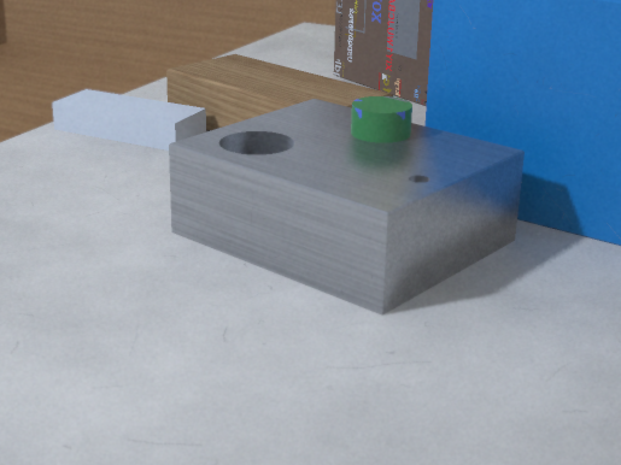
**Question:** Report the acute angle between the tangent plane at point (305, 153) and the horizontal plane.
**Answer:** 0 degrees

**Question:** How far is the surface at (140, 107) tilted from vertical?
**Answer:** 90 degrees

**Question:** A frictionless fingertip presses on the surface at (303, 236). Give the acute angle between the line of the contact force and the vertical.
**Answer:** 90 degrees

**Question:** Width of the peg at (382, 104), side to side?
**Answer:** 0.020 metres

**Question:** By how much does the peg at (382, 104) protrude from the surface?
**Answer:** 0.010 metres

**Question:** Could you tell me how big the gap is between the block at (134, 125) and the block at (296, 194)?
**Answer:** 0.061 metres

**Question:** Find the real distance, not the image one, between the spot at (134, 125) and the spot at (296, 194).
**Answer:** 0.147 metres

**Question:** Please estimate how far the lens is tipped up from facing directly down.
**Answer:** 67 degrees

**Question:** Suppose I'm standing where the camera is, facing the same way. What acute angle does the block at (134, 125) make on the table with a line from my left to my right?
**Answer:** 26 degrees

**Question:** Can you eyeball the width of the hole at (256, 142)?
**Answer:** 0.025 metres

